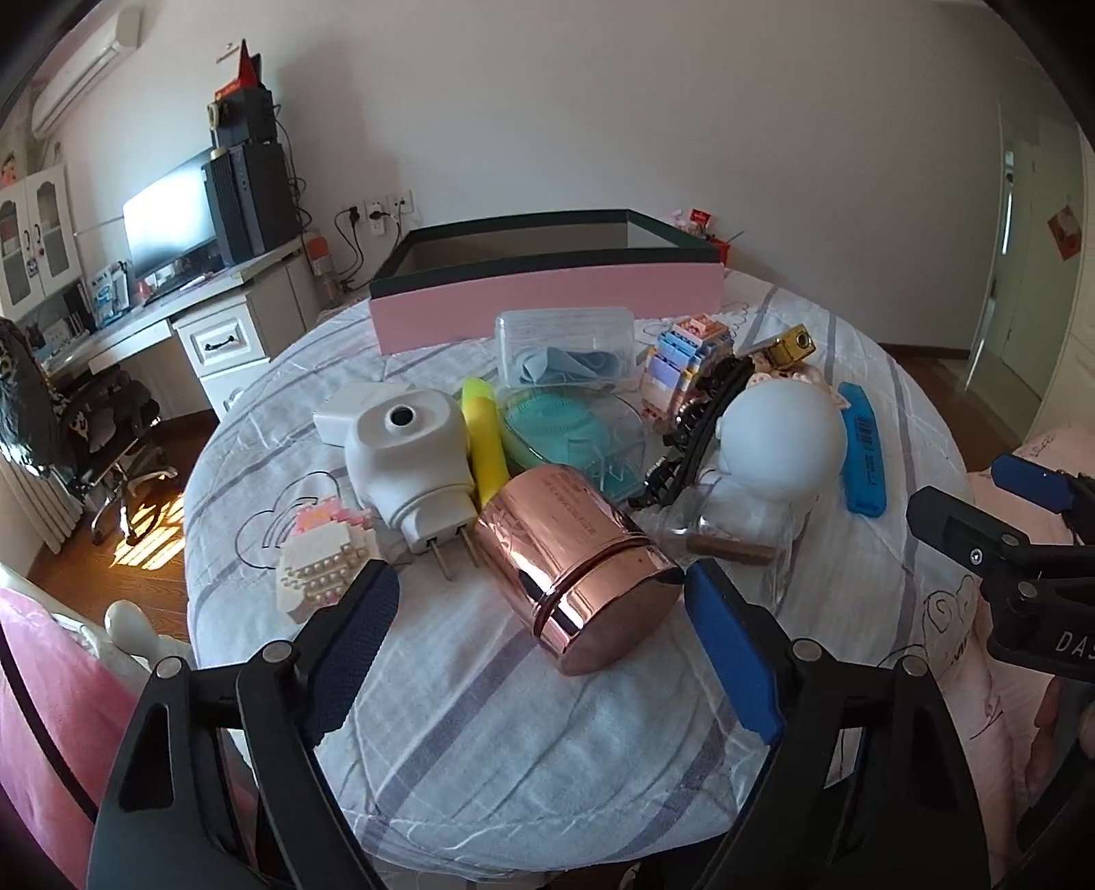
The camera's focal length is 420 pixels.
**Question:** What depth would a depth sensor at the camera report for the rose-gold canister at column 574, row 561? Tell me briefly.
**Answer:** Roughly 10.3 centimeters.

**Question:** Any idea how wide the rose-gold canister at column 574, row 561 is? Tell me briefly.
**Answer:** That'd be about 4.0 centimeters.

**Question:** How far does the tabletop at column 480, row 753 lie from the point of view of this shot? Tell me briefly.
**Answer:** The depth is 9.7 centimeters.

